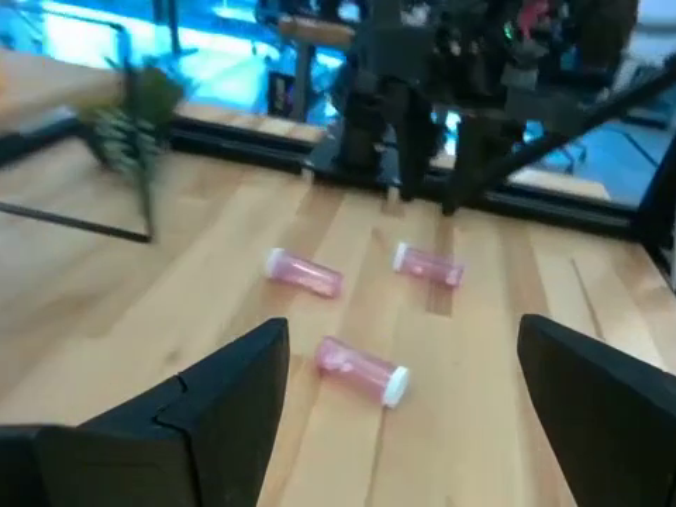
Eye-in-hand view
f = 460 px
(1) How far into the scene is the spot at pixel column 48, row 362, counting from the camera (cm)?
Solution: 30.0
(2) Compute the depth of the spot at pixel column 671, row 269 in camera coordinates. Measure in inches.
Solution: 18.4
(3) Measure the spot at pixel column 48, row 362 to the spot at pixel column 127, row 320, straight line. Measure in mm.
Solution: 55
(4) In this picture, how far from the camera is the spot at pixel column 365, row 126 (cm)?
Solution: 53.7
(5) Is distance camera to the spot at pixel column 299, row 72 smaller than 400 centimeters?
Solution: yes
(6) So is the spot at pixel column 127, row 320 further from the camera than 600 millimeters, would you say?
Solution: no
